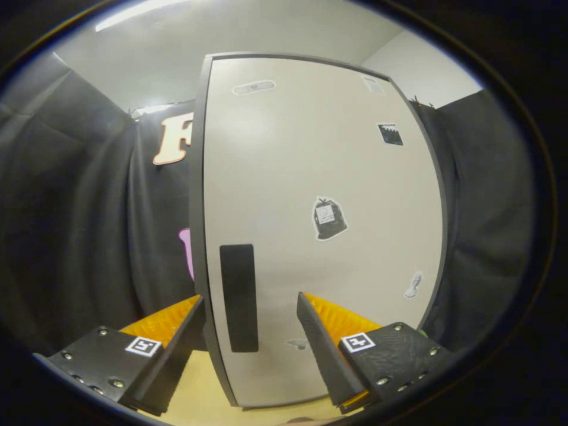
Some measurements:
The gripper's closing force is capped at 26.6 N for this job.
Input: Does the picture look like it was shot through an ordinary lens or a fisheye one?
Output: A fisheye lens
Input: Could you estimate how far the tall pale shoe cabinet door located at (318, 178) is from the camera? Roughly is fine.
Output: The tall pale shoe cabinet door located at (318, 178) sits about 20 cm away.
Input: Is pixel (132, 312) or is pixel (257, 299) the farther one from the camera?
Output: Pixel (132, 312), by depth.
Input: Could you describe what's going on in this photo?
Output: A two-fingered gripper with orange inner pads is pointed at a pale panel with a dark edge and a dark vertical strip near its lower left. Several stickers are scattered over the panel. Dark curtains hang on both sides, with large letter-like decorations on the left one.
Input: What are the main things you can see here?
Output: Pale panel, stickers, dark curtains, letter decorations, gripper fingers, square markers
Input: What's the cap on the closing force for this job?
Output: 26.6 N
